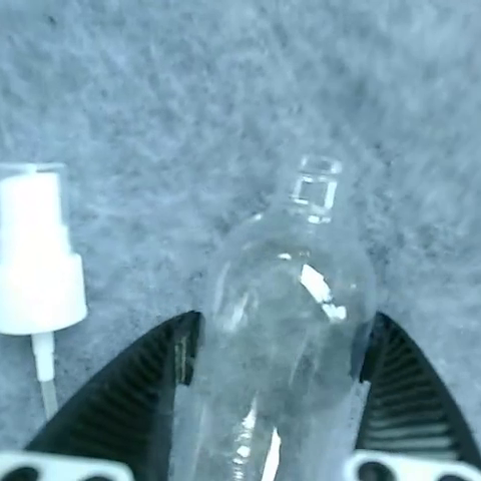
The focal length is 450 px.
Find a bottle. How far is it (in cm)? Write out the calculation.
Pixel: (289, 310)
Edges: (204, 309), (365, 342)
Span in the image = sqrt((365 - 204)**2 + (342 - 309)**2) = 164 px
Actual span ~ 4.4 cm
Distance = focal length * actual span / span in the image = 450 * 4.4 / 164 = 12.1 cm
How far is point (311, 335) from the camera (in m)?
0.120
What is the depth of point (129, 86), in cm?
11.4
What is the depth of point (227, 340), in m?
0.120
